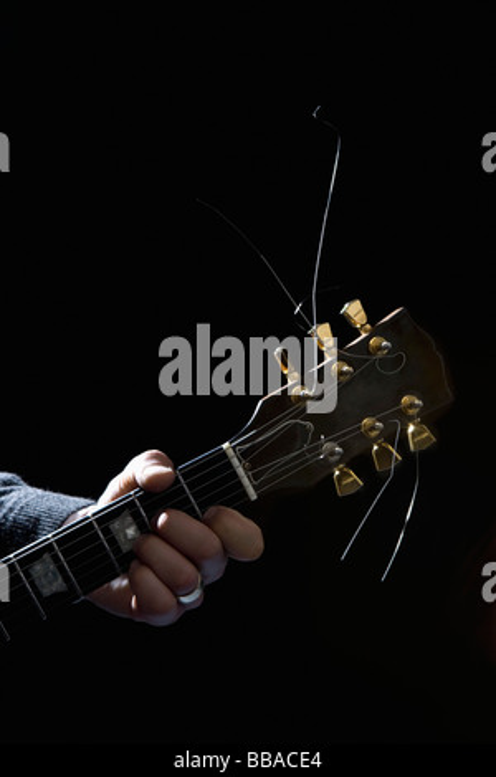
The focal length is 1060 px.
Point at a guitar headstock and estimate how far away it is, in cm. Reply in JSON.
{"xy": [359, 414], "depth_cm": 69.9}
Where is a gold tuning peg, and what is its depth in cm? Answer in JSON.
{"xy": [291, 376], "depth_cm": 69.7}
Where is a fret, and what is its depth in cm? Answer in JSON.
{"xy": [90, 554], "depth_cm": 71.8}
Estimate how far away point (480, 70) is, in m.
0.878
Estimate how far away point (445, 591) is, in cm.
90.2
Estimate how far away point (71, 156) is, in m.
0.967
